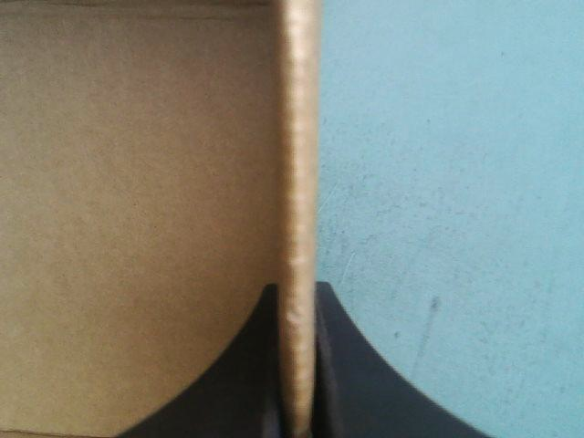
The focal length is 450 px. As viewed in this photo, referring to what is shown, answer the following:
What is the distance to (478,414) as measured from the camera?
333mm

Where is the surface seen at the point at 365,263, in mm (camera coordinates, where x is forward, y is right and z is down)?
(349, 58, 51)

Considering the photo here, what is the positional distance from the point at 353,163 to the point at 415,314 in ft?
0.412

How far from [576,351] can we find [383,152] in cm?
20.8

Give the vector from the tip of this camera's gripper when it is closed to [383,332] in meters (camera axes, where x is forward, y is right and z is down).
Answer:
(0.219, 0.068, 0.070)

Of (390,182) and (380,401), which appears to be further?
(390,182)

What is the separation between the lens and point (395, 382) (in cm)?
7.4

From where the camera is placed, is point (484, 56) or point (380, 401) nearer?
point (380, 401)

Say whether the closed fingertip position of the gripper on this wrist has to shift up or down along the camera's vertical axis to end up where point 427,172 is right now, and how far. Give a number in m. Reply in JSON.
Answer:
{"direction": "up", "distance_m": 0.052}

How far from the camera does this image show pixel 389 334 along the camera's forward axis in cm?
34.1

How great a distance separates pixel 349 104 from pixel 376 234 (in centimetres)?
10.8

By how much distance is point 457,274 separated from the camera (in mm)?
350

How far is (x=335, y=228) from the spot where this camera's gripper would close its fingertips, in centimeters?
23.3

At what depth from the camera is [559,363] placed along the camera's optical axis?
0.341 metres

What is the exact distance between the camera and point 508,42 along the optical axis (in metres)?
0.382

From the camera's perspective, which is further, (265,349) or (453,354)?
(453,354)

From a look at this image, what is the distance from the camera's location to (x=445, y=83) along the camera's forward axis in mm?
374

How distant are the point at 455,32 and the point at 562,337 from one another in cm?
25.6

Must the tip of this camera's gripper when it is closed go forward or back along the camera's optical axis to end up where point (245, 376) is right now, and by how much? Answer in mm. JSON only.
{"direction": "back", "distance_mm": 46}

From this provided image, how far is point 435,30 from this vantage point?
38.1 centimetres

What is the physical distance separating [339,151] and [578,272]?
0.680ft

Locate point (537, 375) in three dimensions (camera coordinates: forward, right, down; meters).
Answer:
(0.339, 0.184, 0.133)

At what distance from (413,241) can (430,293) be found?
0.041 meters

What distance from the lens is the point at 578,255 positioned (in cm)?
35.5

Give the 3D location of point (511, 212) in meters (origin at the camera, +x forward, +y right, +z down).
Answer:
(0.359, 0.174, 0.011)
